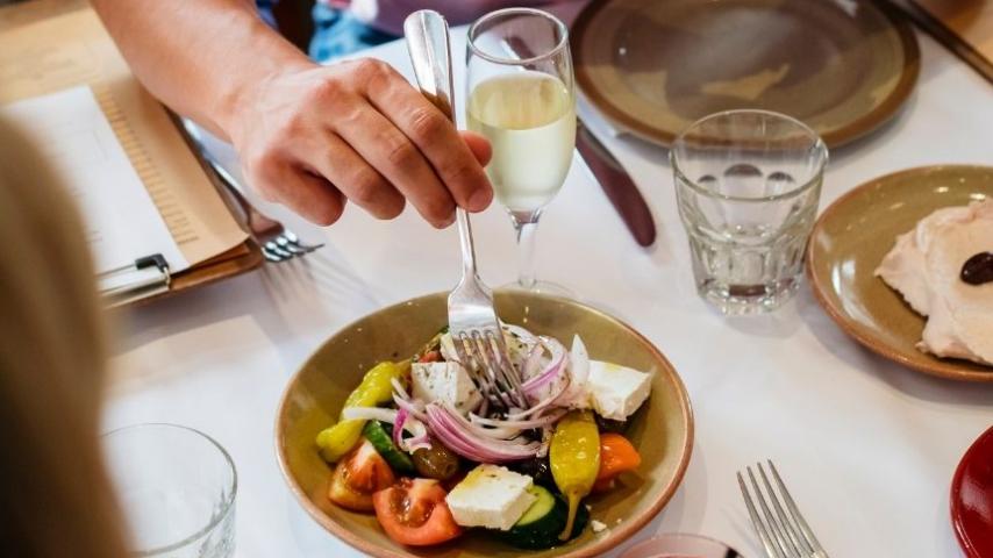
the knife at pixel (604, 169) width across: 0.6 in
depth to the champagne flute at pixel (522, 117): 36.0 in
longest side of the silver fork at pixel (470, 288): 7.4 in
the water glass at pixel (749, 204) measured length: 4.2 in
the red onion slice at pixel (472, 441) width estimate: 0.5 in
